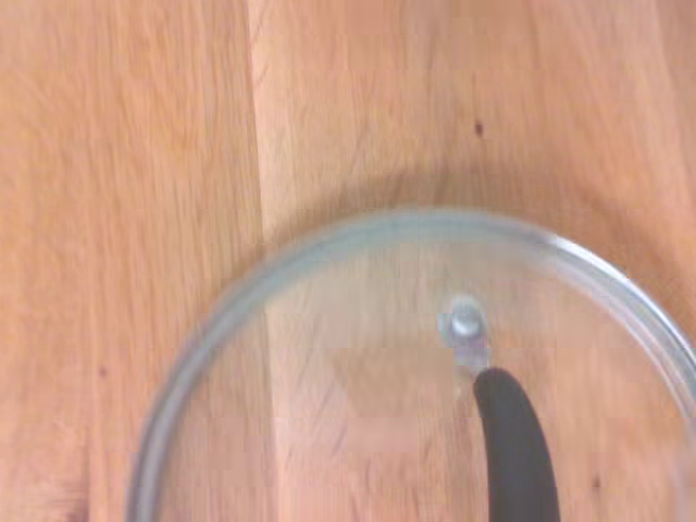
Please report the distance between the lens and the spot at [594, 77].
(A) 35.2 cm
(B) 23.5 cm
(C) 52.8 cm
(D) 15.7 cm
(B) 23.5 cm
What is the distance between the camera and the spot at [302, 276]?
(A) 14.2 cm
(B) 19.9 cm
(B) 19.9 cm
What's the range from the camera to the spot at [287, 44]?
(A) 45.8 cm
(B) 21.4 cm
(C) 10.0 cm
(D) 98.2 cm
(B) 21.4 cm
